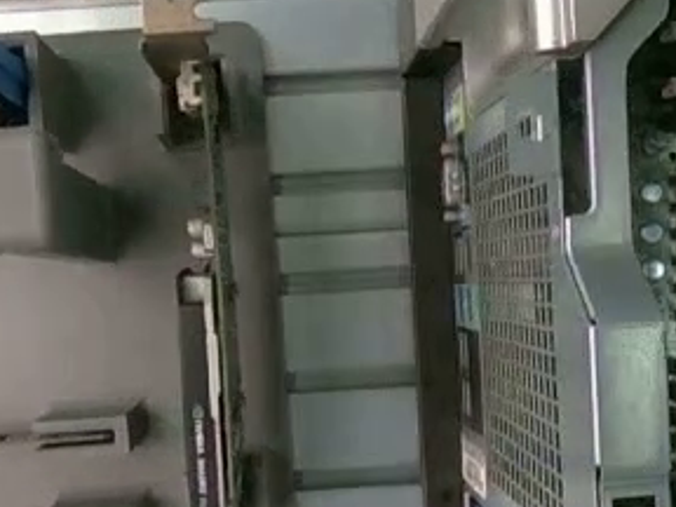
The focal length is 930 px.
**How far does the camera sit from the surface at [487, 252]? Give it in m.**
Around 0.301 m

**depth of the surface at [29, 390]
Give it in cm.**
Around 35.2 cm

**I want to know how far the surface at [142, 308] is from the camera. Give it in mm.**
Around 356 mm

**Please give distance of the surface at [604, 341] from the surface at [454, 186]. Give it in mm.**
Around 144 mm

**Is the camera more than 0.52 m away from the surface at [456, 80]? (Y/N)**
N

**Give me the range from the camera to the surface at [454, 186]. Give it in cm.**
Around 34.2 cm

